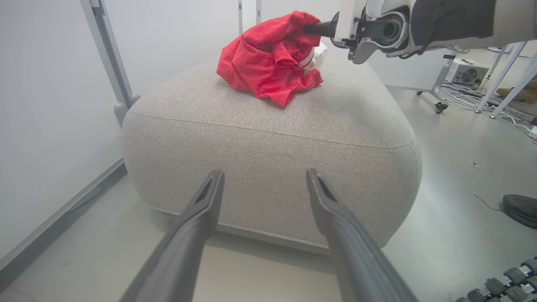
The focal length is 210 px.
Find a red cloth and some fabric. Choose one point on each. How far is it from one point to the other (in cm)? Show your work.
Red cloth: at (258, 68), depth ≈ 33.0 cm
Fabric: at (340, 132), depth ≈ 31.1 cm
Difference across the image ≈ 16.5 cm
Depth difference = 33.0 - 31.1 = 1.9 cm
Total distance = √(difference across the image² + depth difference²) = √(16.5² + 1.9²) = 16.6 cm
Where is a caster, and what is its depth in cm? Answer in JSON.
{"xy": [441, 106], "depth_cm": 120.6}
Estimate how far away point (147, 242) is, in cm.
52.3
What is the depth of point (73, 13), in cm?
45.5
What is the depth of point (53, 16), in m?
0.41
